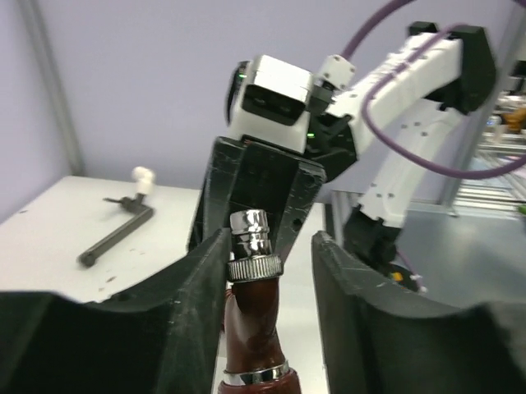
Operator: Distance from the end of the fingers to the dark red-brown faucet seen at [258, 368], please. Tell me briefly.
Robot: The dark red-brown faucet seen at [258, 368] lies roughly 56mm from the fingertips.
